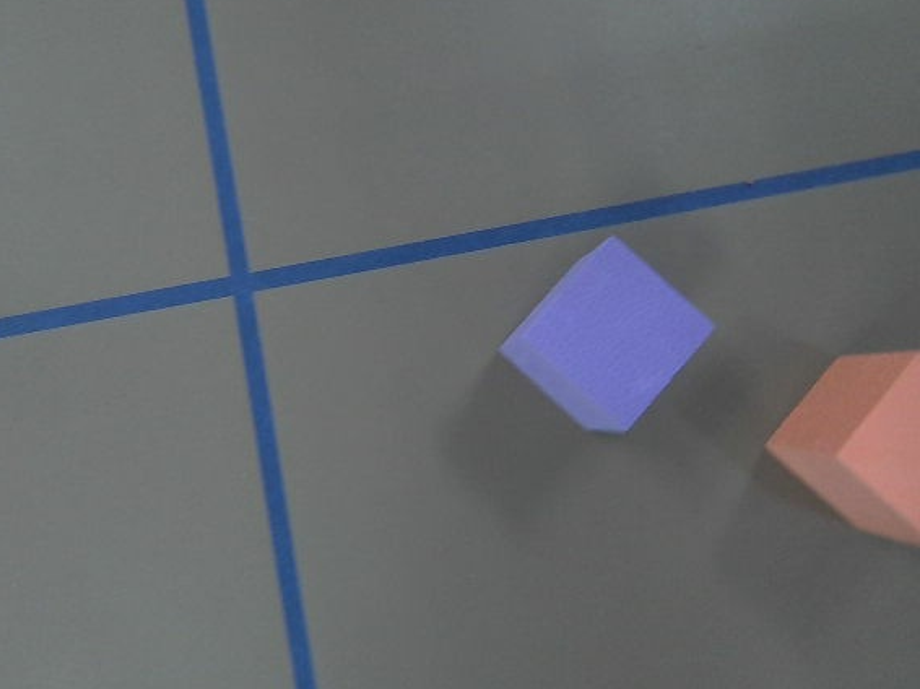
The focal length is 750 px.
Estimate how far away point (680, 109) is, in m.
0.395
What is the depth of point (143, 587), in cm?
36.6
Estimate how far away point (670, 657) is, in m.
0.372
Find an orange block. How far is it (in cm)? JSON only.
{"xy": [849, 441], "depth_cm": 32.4}
